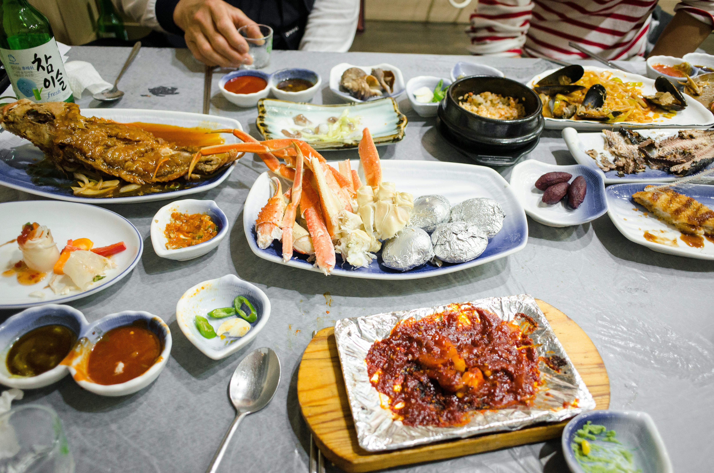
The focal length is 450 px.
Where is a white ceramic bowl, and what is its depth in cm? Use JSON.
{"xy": [103, 329], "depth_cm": 41.2}
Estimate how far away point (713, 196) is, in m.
0.621
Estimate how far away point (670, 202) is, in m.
0.572
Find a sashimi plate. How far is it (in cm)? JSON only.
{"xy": [416, 185], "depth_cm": 59.3}
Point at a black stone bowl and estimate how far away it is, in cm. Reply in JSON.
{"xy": [490, 127], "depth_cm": 60.0}
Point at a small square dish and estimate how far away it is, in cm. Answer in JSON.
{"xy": [562, 207], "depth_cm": 59.0}
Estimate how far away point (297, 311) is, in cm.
48.0
